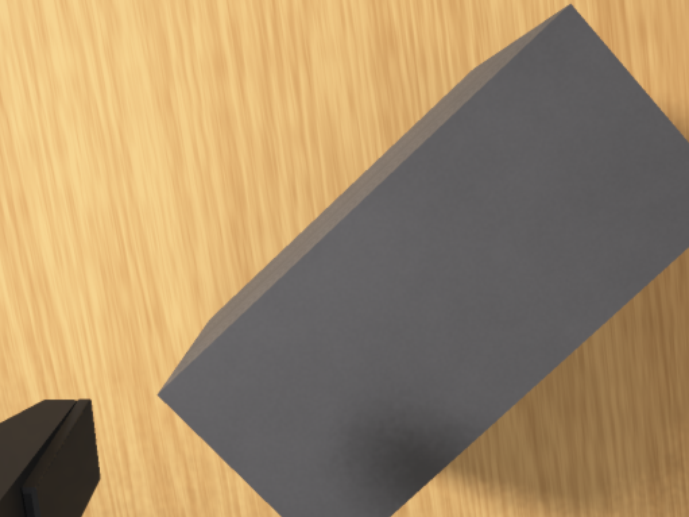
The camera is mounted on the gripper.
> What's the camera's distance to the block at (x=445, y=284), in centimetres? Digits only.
12.6
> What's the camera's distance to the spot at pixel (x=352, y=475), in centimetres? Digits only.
12.9
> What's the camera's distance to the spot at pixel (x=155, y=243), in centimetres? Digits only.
19.1
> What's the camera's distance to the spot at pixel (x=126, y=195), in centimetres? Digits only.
18.9
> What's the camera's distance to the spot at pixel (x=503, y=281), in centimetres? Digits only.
12.6
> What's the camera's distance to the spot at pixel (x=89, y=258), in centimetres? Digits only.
19.1
